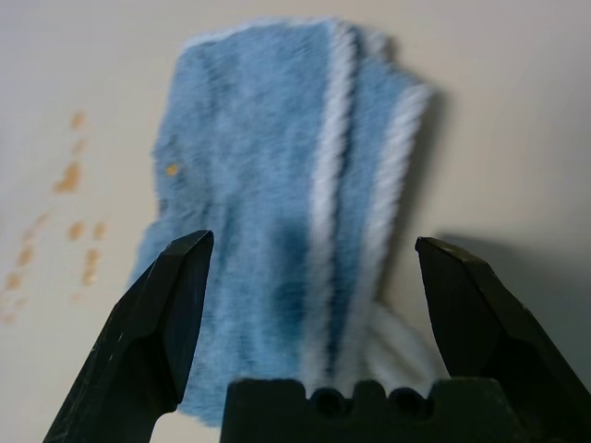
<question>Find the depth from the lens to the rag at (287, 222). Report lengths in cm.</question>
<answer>Looks like 14.1 centimetres.</answer>
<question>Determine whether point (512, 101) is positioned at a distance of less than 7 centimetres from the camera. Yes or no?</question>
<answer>No</answer>
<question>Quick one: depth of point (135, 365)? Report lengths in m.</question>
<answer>Around 0.072 metres.</answer>
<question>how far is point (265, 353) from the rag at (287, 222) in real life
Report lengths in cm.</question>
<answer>Roughly 5.2 centimetres.</answer>
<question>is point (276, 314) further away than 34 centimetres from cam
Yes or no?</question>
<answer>No</answer>
